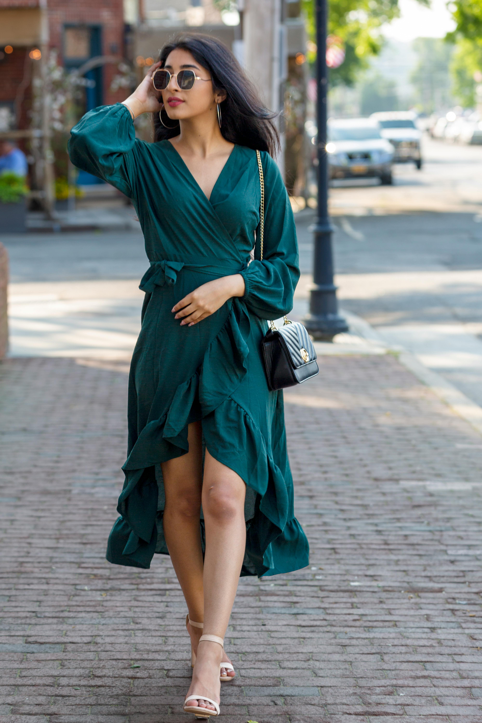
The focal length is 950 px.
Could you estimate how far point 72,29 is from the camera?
80.7 feet

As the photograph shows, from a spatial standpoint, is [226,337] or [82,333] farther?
[82,333]

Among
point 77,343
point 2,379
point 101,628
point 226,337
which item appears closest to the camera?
point 226,337

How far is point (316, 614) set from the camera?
3.65 m

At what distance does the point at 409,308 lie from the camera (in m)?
11.2

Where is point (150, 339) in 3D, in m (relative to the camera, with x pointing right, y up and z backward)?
(-0.28, 0.07, -2.90)

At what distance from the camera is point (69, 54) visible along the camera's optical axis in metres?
24.7

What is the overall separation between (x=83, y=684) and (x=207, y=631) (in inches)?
22.4

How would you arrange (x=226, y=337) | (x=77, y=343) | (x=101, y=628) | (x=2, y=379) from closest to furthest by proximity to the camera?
(x=226, y=337)
(x=101, y=628)
(x=2, y=379)
(x=77, y=343)

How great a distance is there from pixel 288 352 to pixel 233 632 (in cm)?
118

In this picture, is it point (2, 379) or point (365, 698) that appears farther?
point (2, 379)

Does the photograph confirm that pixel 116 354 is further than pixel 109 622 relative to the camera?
Yes

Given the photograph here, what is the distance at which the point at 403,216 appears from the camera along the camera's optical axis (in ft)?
68.3

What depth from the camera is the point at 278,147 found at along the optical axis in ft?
10.3

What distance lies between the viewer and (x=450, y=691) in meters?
3.05

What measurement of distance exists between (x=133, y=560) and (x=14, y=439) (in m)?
3.24

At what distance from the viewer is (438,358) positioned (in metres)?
8.86

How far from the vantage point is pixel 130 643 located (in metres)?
3.37

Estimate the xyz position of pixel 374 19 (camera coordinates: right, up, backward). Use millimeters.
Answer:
(6062, 15546, -43219)

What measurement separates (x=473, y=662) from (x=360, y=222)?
56.9 ft

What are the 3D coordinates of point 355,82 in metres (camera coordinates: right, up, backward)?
(7.71, 18.79, -64.06)

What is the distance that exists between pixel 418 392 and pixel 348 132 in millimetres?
23556

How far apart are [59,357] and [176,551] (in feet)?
19.3
